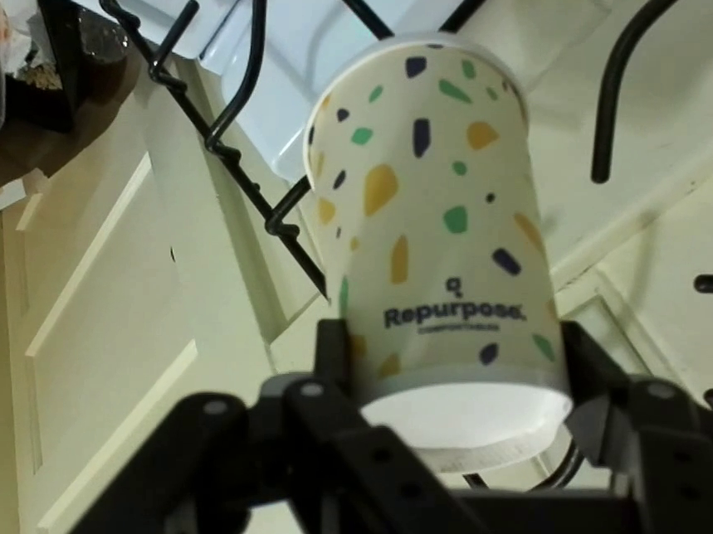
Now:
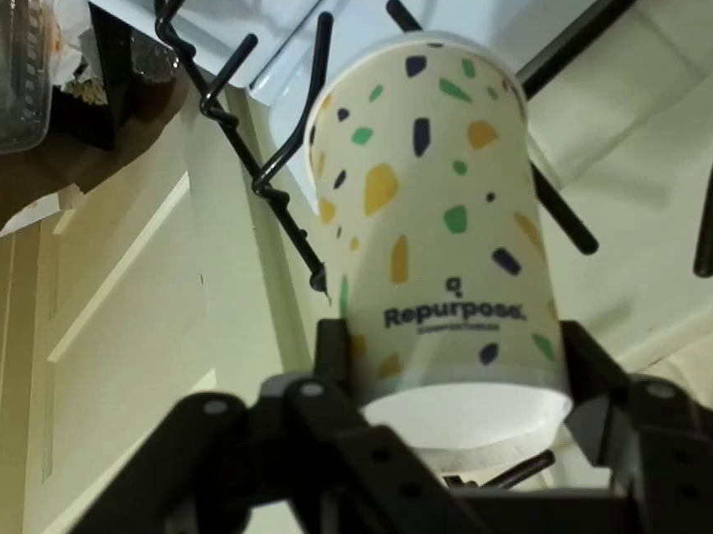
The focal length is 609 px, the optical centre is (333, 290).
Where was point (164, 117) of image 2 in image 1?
[119, 96]
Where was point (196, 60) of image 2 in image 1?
[141, 31]
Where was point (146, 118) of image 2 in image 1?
[102, 100]
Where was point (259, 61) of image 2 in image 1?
[206, 30]
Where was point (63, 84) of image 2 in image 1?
[15, 72]
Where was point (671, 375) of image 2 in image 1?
[599, 281]
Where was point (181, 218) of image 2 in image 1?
[146, 201]
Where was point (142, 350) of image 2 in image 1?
[120, 333]
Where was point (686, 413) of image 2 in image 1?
on the gripper
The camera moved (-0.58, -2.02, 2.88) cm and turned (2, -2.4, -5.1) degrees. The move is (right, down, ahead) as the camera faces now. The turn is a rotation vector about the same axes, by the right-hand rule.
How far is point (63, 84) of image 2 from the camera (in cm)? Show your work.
Match in image 1: (15, 72)
Lens distortion: small
Corrected for the turn = (15, 72) rotated by (-2, 2.4, 5.1) degrees = (69, 74)
Disparity in y = 74 - 84 = -10 px
Pixels from centre = 74 - 290 = -216 px
Depth = (focal length * move down - pixels from centre * move ahead) / disparity = (609 * (-2.02) - (-216) * 2.88) / (-10) = (-1230.18 - (-622.08)) / (-10) = -608.1 / (-10) = 60.8 cm
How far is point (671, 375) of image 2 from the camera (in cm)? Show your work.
Match in image 1: (599, 281)
Lens distortion: small
Corrected for the turn = (599, 281) rotated by (-2, 2.4, 5.1) degrees = (629, 328)
Disparity in y = 328 - 375 = -47 px
Pixels from centre = 328 - 290 = 38 px
Depth = (focal length * move down - pixels from centre * move ahead) / disparity = (609 * (-2.02) - 38 * 2.88) / (-47) = (-1230.18 - 109.44) / (-47) = -1339.62 / (-47) = 28.5 cm
